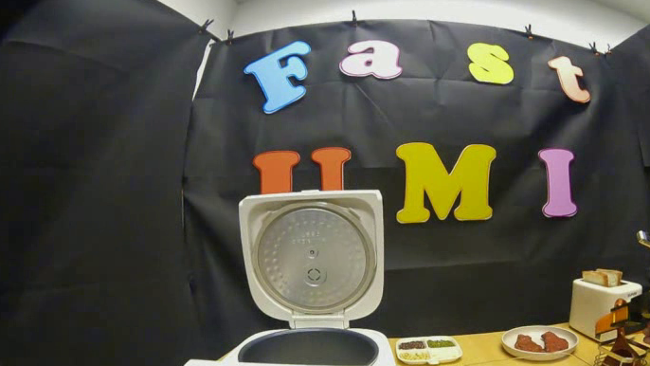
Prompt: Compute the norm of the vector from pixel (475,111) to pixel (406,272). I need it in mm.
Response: 707 millimeters

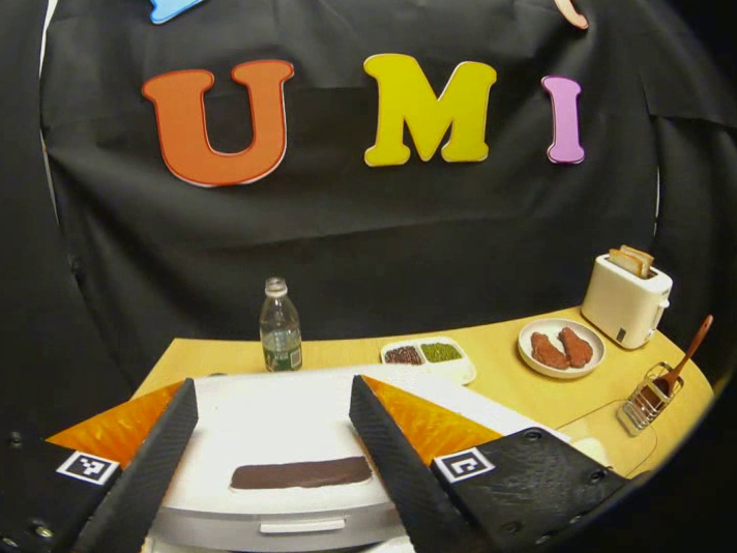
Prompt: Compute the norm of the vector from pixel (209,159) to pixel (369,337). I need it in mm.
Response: 648 millimeters

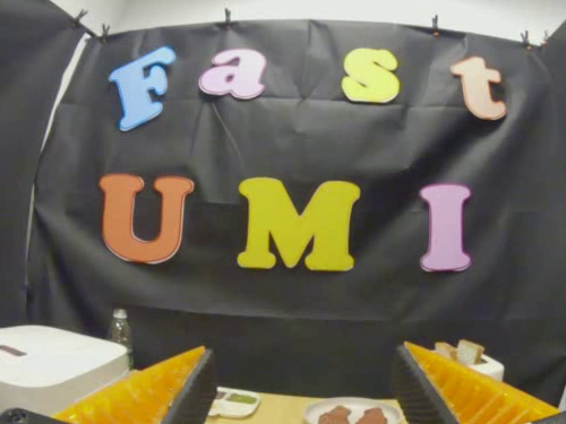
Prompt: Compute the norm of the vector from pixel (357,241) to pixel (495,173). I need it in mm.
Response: 538 millimeters

